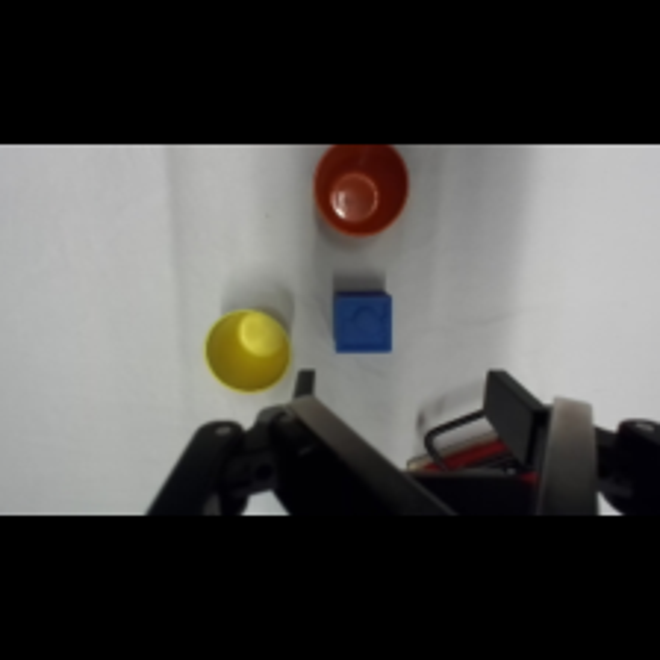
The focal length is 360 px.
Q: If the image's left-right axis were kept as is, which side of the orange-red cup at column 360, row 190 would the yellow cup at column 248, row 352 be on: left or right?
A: Left
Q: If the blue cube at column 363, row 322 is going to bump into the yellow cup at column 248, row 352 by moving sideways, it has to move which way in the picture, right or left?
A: Left
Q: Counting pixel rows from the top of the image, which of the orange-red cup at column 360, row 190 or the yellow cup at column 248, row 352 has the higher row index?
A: The yellow cup
